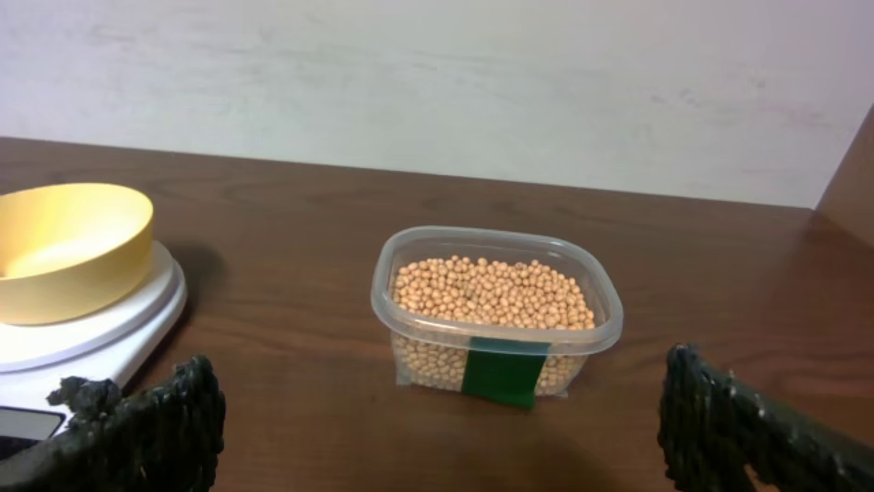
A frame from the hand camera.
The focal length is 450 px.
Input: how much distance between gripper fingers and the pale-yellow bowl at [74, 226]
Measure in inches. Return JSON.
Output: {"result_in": 13.9}
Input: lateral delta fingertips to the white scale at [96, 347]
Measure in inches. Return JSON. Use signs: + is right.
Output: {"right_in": -8.3}
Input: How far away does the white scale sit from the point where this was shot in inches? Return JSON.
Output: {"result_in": 10.7}
